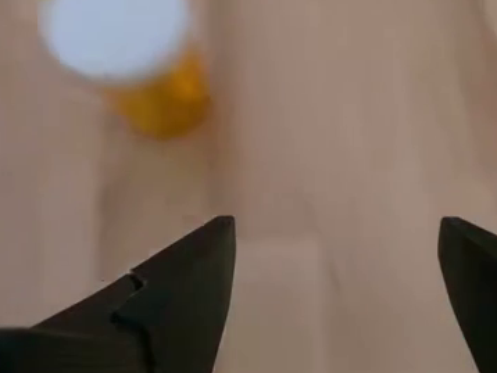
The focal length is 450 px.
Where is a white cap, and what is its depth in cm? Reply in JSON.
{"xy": [114, 10], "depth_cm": 13.6}
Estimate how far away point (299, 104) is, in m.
0.20
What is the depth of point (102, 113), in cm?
19.5
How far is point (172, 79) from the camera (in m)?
0.15
